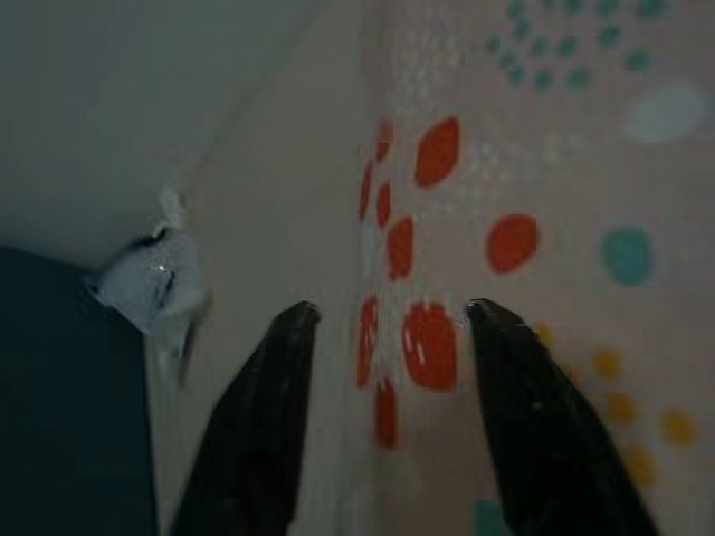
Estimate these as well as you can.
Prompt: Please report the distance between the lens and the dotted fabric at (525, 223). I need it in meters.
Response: 0.140 meters

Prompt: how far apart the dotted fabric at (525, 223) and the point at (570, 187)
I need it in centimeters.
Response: 1.7 centimeters

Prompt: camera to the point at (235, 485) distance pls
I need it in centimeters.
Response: 6.7 centimeters

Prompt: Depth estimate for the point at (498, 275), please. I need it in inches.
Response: 5.6 inches

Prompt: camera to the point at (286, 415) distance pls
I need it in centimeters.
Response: 7.8 centimeters

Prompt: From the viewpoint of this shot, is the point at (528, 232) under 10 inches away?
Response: yes

